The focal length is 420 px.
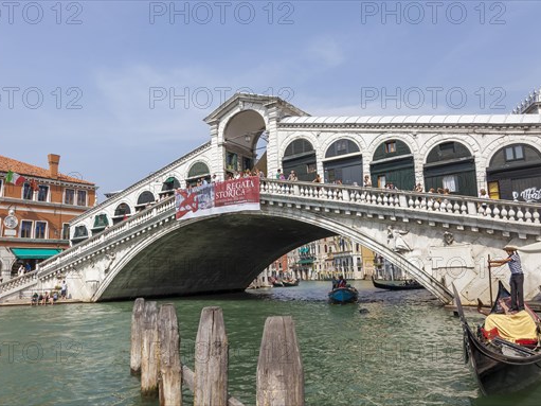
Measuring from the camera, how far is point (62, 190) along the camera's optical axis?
31418 millimetres

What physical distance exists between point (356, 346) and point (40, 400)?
21.0 ft

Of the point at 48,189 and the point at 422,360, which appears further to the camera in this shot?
the point at 48,189

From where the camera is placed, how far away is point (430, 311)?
1549 cm

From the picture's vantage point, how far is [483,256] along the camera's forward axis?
13067mm

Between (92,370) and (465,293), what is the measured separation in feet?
36.8

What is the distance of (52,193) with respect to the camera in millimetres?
30665

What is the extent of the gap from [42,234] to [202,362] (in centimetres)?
3026

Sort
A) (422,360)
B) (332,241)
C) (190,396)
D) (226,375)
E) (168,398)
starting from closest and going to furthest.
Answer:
(226,375)
(168,398)
(190,396)
(422,360)
(332,241)

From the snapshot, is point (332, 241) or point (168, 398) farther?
point (332, 241)

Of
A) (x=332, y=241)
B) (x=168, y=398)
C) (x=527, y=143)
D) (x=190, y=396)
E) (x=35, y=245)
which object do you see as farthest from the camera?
(x=332, y=241)

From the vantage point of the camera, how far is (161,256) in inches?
905

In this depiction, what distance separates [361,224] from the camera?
15.5 meters

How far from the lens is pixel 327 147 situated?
20.3 meters

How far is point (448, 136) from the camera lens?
17320mm

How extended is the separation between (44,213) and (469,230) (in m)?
28.3

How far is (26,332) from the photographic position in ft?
41.2

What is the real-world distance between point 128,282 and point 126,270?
1.54 metres

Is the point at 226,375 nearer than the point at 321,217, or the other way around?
the point at 226,375

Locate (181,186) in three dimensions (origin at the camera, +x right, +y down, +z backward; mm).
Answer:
(-5463, -1042, -25417)

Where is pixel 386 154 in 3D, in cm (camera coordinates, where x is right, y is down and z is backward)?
(515, -216, -1875)

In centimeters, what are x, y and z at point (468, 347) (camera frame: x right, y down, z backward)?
(306, 223, -660)

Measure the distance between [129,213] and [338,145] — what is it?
49.5 feet
